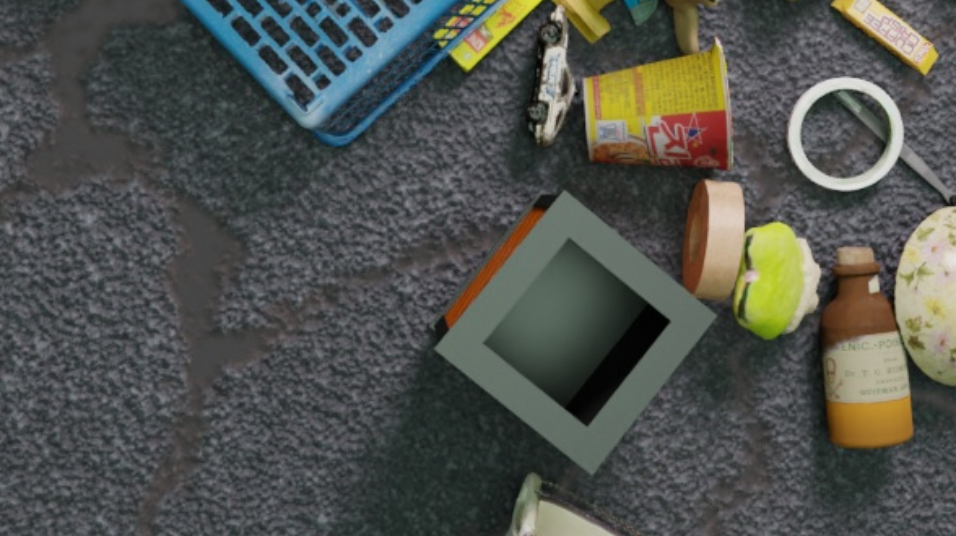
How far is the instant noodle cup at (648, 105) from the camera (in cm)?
117.7
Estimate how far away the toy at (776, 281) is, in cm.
118.6
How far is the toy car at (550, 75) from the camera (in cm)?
118.1
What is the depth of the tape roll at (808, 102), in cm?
123.0
